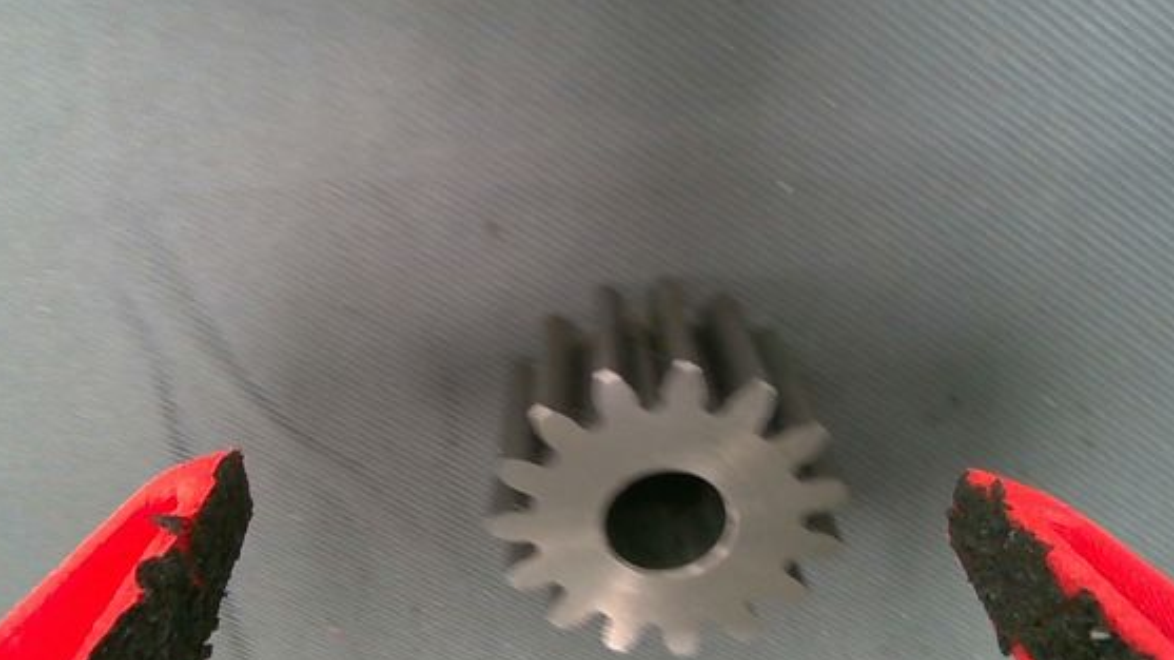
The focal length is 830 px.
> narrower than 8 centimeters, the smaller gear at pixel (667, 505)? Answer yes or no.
Yes
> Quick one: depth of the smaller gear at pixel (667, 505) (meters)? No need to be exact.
Approximately 0.11 meters.
